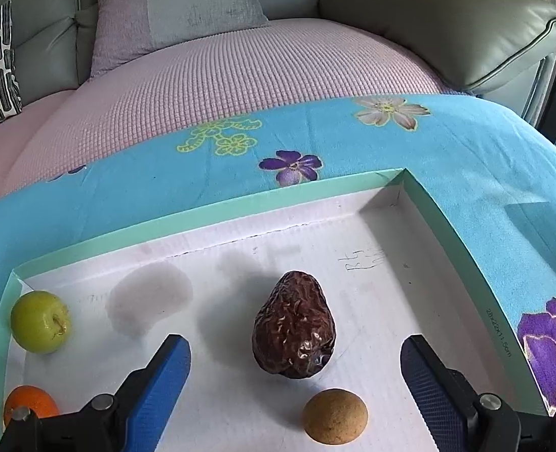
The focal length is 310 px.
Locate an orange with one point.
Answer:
[30,404]

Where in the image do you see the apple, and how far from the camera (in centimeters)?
(40, 322), 13.5 centimeters

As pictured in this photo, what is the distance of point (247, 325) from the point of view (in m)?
0.158

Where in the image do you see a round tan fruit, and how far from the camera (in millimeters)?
(335, 415), 103 millimeters

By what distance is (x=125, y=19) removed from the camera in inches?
20.32

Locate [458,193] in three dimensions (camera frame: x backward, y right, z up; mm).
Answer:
(-206, 135, 27)

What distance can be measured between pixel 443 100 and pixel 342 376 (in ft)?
1.101

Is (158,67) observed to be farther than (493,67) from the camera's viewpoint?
Yes

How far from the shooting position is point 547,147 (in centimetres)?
24.4

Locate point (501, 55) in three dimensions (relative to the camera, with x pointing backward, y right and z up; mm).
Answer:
(-324, 325, 267)

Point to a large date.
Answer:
[295,326]

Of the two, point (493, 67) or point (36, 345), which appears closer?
point (36, 345)

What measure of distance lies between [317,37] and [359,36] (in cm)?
7.7

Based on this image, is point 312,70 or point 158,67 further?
point 158,67

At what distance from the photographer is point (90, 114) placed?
15.54 inches

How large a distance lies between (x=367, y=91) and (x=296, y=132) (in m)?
0.156

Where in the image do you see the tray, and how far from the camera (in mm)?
(437,217), 162 mm

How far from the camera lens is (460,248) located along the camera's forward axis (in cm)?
14.5

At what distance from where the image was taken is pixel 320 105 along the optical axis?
310mm

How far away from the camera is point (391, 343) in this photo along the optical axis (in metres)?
0.142

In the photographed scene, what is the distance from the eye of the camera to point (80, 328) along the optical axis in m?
0.164

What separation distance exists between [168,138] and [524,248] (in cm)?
33.1
